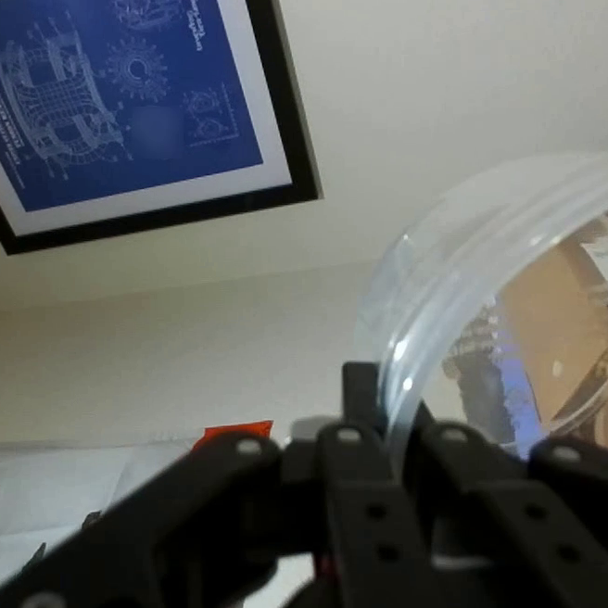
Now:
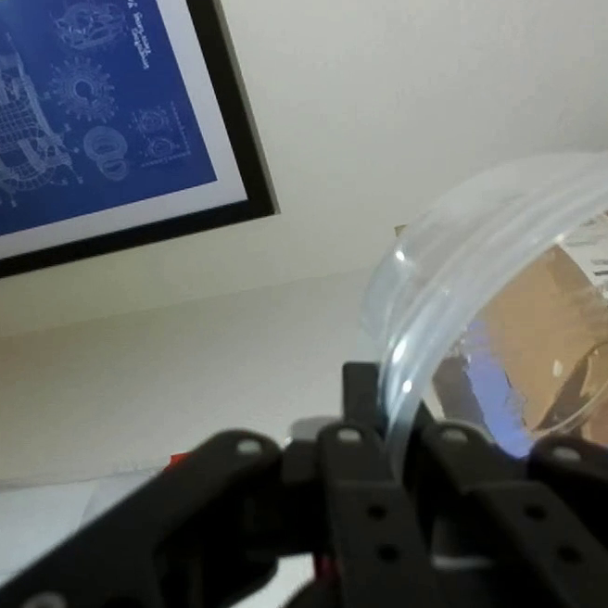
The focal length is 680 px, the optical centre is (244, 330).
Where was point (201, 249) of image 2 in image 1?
[244, 230]
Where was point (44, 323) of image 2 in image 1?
[89, 294]
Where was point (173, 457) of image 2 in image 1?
[207, 430]
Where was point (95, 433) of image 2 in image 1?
[134, 402]
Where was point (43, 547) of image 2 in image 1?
[81, 506]
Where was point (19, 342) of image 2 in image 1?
[64, 310]
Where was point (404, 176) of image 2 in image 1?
[449, 167]
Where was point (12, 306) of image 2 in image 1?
[59, 275]
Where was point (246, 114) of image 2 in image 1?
[295, 99]
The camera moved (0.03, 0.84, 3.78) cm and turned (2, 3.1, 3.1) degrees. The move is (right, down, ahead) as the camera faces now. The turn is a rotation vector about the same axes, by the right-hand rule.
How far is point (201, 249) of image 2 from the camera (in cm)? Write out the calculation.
Same point in image 1: (244, 230)
Lens distortion: small
With the camera's turn undone = (244, 230) rotated by (-2, -3.1, -3.1) degrees = (203, 255)
Disparity in y = 255 - 249 = 6 px, too small to triangulate
Estimated depth ~ 143.8 cm
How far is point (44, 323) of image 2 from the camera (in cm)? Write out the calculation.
Same point in image 1: (89, 294)
Lens distortion: small
With the camera's turn undone = (89, 294) rotated by (-2, -3.1, -3.1) degrees = (49, 327)
Disparity in x = 49 - 44 = 5 px, too small to triangulate
Estimated depth ~ 155.5 cm
